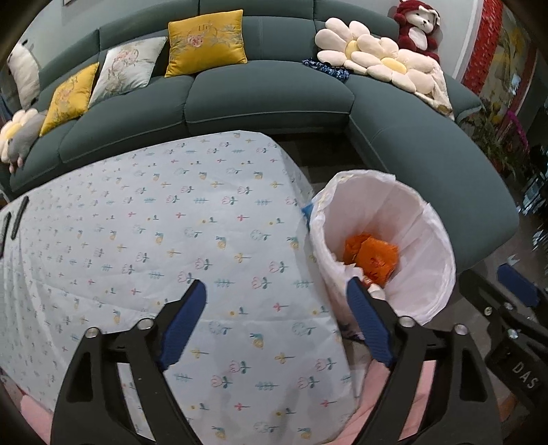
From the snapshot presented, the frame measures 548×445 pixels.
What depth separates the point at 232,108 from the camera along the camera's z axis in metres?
0.692

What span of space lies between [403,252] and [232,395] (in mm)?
386

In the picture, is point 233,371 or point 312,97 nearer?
point 233,371

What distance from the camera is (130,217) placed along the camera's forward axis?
0.966 ft

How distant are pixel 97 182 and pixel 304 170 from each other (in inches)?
34.30

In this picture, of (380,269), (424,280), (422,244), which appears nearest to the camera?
(424,280)

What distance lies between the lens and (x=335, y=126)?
0.843 m

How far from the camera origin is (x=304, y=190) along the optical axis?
1.710 ft

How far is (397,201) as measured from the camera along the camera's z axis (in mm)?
351

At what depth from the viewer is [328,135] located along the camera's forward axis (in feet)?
3.736

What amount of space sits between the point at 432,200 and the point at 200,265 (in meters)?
0.575

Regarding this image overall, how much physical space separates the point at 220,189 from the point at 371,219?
1.003 feet

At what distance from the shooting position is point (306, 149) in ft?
3.564

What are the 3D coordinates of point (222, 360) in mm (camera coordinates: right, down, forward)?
(-59, 157, 197)

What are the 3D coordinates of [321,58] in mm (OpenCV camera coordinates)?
(268, -939, 915)

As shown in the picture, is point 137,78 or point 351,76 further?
point 351,76

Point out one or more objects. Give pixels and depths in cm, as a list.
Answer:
- table (153, 223): 29.1 cm

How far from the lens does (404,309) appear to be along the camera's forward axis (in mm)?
292
